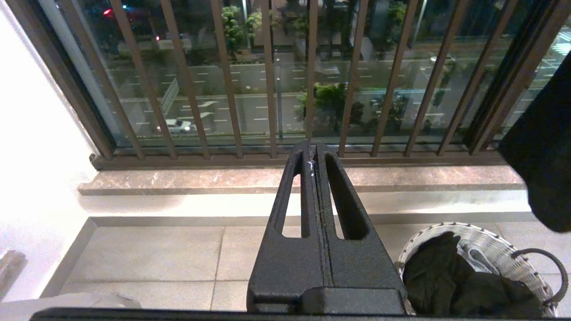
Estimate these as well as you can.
[request] Depth of the point at (x=34, y=23) from the viewer? (Unit: cm) Digits only.
[reply] 83.2
[request] how far is it the point at (x=201, y=237) to the point at (x=95, y=115)
(Unit: cm) Digits only.
[reply] 63.1
[request] How far does the point at (x=34, y=23) sit from the point at (x=407, y=129)? (Unit: cm) Digits only.
[reply] 123.1
